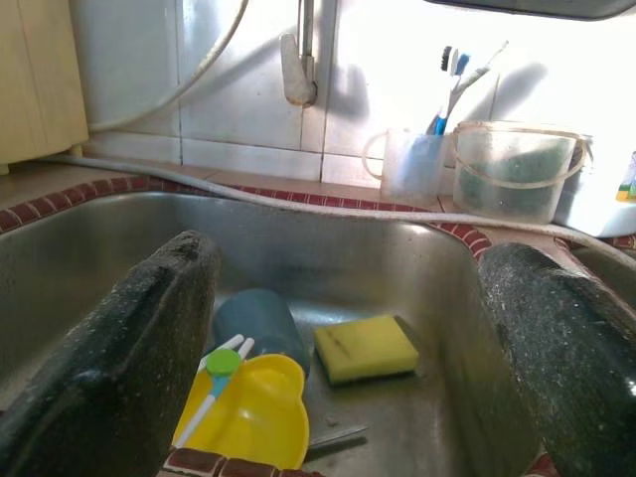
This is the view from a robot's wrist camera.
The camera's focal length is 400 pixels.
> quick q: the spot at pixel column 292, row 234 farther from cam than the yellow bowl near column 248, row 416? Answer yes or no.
Yes.
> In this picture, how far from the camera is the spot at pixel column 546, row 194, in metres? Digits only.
0.374
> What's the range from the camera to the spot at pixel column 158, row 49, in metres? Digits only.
0.484
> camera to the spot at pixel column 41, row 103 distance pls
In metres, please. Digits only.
0.422
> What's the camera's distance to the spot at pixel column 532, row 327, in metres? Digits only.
0.079
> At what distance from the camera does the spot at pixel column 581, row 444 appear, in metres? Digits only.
0.065
